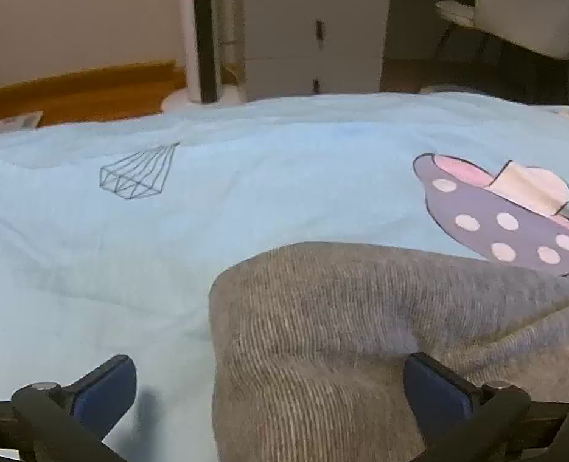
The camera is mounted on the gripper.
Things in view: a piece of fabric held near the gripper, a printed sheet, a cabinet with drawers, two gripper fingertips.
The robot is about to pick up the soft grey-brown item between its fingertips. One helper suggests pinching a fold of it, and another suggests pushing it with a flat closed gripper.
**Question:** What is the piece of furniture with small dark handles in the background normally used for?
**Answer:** Storing belongings

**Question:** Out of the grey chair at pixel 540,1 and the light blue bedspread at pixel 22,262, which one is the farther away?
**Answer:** grey chair

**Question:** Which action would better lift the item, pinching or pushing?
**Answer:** Pinching

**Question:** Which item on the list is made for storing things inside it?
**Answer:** Cabinet

